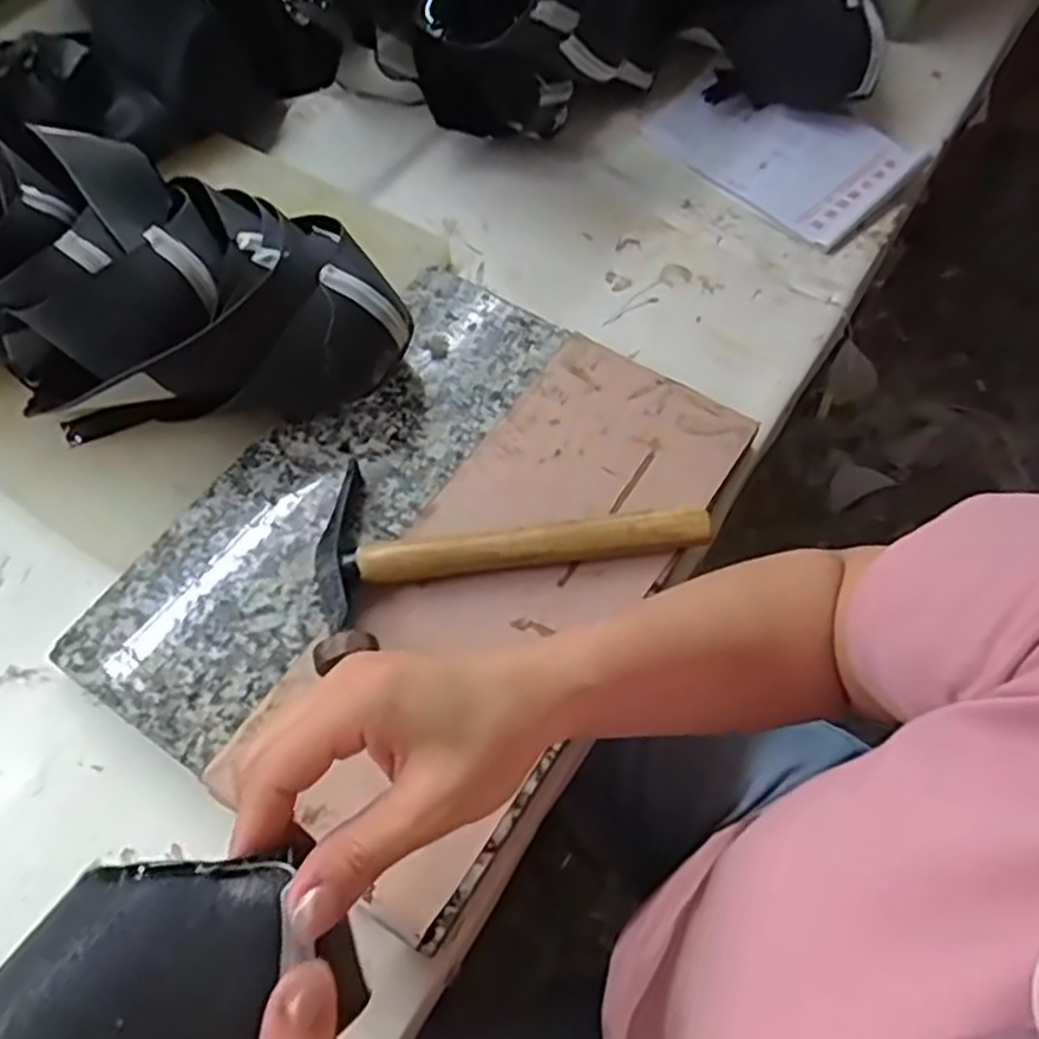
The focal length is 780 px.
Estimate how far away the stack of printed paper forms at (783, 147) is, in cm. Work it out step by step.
Endpoints: (672, 99), (882, 204)
Actual size ~ 21.1 cm
Size in pixels = sqrt((882 - 672)**2 + (204 - 99)**2) = 235 px
Depth = focal length * actual size / size in pixels = 780 * 21.1 / 235 = 70.0 cm
